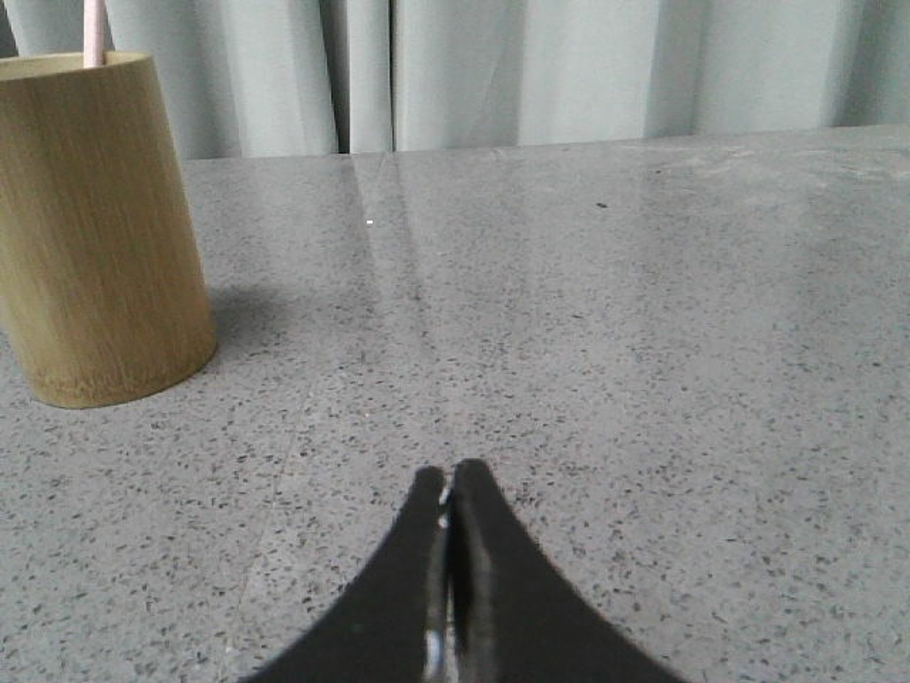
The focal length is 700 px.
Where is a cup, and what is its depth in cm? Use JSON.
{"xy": [105, 316], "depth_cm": 27.0}
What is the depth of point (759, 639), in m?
0.178
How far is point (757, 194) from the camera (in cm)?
49.1
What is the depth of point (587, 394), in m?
0.279
